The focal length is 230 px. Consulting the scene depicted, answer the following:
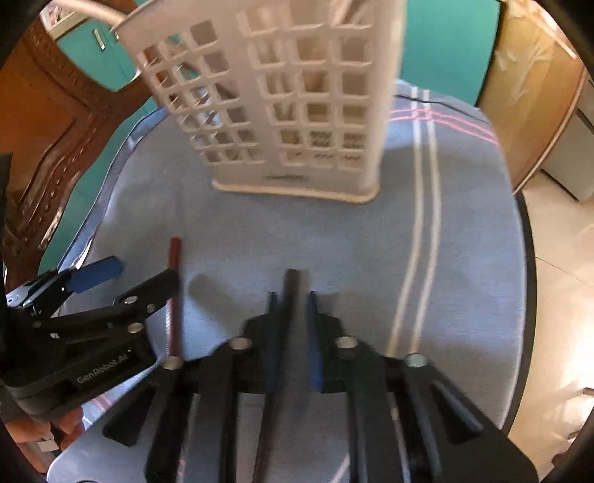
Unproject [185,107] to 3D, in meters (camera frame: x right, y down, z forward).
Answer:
(-0.064, -0.078, 0.107)

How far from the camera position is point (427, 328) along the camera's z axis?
0.358ft

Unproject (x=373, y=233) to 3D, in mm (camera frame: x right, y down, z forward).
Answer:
(51, -5, 142)

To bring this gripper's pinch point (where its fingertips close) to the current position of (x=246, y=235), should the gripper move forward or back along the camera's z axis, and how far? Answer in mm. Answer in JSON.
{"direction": "forward", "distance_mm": 28}

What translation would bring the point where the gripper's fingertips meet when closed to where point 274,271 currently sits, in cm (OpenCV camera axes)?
(-1.3, -1.8, 1.3)

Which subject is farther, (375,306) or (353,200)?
(353,200)

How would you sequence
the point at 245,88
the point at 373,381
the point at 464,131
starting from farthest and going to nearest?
the point at 464,131
the point at 245,88
the point at 373,381

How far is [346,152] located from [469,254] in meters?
0.10

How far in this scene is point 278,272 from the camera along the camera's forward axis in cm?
14.1

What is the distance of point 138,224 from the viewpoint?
17.4 centimetres

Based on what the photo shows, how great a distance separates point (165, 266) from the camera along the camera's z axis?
0.15 metres

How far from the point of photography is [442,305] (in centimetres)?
11.2

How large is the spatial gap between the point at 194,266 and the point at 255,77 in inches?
4.98

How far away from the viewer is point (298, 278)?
13.8 cm

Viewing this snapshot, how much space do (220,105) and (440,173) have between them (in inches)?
6.29

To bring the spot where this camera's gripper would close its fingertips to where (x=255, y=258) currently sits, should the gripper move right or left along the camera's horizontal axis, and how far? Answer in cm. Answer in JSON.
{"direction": "left", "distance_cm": 2.6}

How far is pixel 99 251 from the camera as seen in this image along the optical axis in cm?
16.4

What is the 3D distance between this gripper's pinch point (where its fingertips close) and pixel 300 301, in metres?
0.004

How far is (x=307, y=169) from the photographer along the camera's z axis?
14.0 centimetres

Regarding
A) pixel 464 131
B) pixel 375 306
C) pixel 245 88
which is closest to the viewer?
pixel 245 88

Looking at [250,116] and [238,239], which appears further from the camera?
[238,239]

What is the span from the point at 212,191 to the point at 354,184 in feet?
0.37

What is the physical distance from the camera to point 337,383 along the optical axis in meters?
0.07

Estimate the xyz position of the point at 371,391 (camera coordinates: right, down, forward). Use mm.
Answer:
(24, 46, 56)

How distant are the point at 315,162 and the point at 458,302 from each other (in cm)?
12.4

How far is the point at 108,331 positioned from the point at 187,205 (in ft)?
0.43
